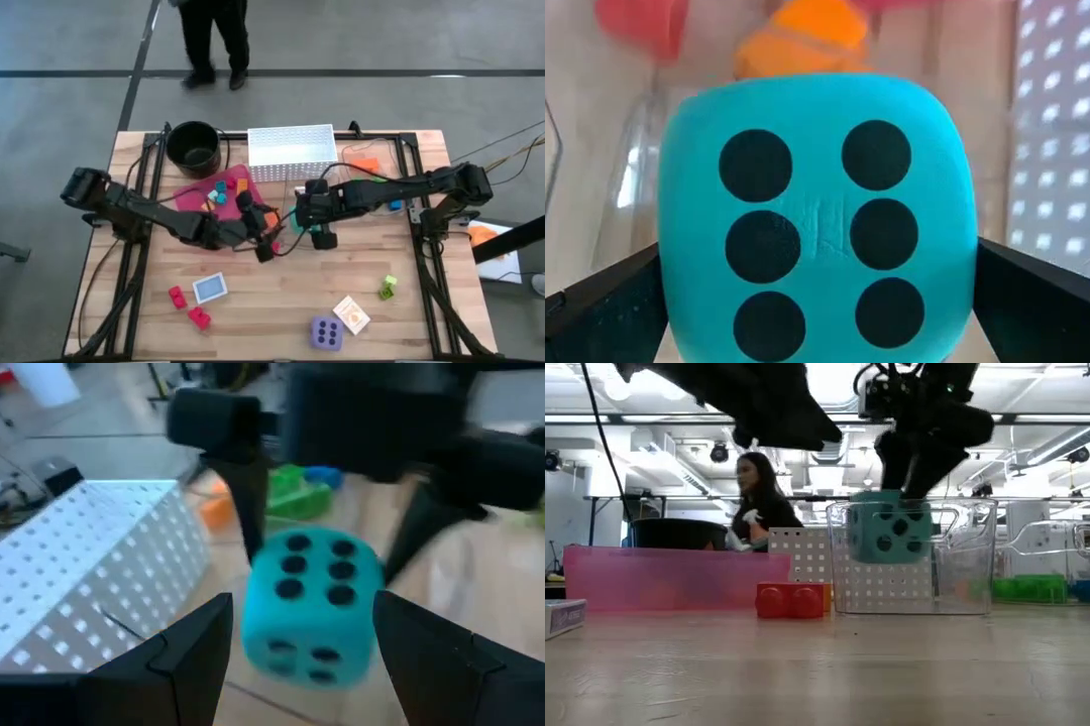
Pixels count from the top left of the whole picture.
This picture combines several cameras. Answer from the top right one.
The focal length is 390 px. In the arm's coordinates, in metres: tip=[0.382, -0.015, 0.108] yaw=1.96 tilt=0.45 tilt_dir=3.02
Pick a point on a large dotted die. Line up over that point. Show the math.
Large dotted die: at (814, 232)
Where the gripper would land: (828, 261)
Gap right in the image ≈ -0.009 m
Gap up in the image ≈ 0.009 m
Image right, in the arm's axes = (cos(yaw), sin(yaw)) = (cos(1.96), sin(1.96)) = (-0.379, 0.925)
Image up, in the arm's axes = (-sin(yaw), cos(yaw)) = (-0.925, -0.379)
Move = gap right × image right + gap up × image up = -0.009 × (-0.379, 0.925) + 0.009 × (-0.925, -0.379) = (-0.005, -0.012) m
New position = tip + move = (0.382, -0.015) + (-0.005, -0.012) = (0.377, -0.027) m
Length of the move = √((-0.005)² + (-0.012)²) = 0.013 m
Lined up before the move (within 0.02 m)? 0.013 < 0.02, so yes
